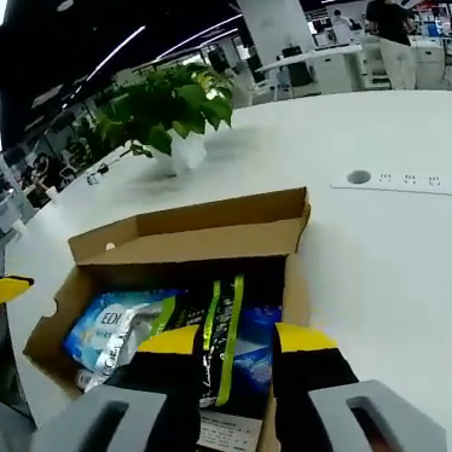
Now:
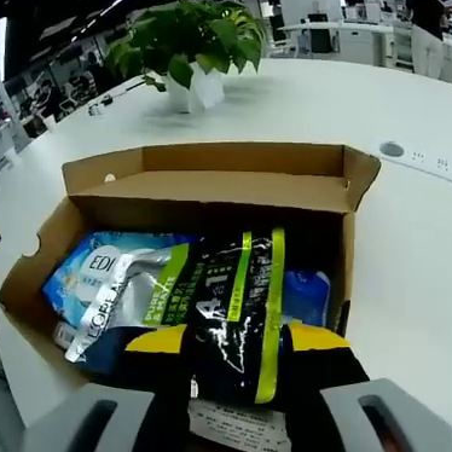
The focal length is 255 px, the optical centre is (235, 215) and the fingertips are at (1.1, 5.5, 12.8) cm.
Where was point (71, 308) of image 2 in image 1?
[88, 357]
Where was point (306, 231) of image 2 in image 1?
[261, 273]
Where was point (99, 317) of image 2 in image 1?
[110, 360]
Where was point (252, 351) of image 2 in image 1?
[216, 369]
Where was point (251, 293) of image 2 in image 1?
[218, 327]
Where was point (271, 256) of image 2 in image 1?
[233, 298]
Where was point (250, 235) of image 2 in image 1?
[219, 283]
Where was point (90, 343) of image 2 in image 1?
[103, 380]
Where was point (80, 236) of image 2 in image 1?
[91, 298]
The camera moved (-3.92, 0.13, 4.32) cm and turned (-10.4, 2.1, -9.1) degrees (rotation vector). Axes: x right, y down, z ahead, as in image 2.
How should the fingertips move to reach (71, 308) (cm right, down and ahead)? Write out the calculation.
Match in image 1: (88, 357)
Lens distortion: too large to triangulate
Depth ~ 19.8 cm
Right of the camera ~ -15.9 cm
Down from the camera ~ 9.1 cm
From the fingertips = (right, down, depth) - fingertips = (-15.9, 9.1, 19.8) - (1.1, 5.5, 12.8) = (-17.0, 3.6, 7.0) cm
Between the fingers? no
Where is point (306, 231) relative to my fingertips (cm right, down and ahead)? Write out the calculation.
Match in image 1: (261, 273)
Lens distortion: small
Without the rotation = (261, 273) rotated by (10.4, -2.1, 9.1) degrees = (245, 228)
Parallax in x = 245 - 306 = -61 px
Pixels from centre = 245 - 235 = 10 px
Depth = (focal length * move right - pixels from centre * move ahead) / parallax = (255 * (-3.92) - 10 * 4.32) / (-61) = (-999.6 - 43.2) / (-61) = -1042.8 / (-61) = 17.1 cm
Right of the camera ~ 4.9 cm
Down from the camera ~ 1.1 cm
From the fingertips = (right, down, depth) - fingertips = (4.9, 1.1, 17.1) - (1.1, 5.5, 12.8) = (3.8, -4.4, 4.3) cm
Between the fingers? no
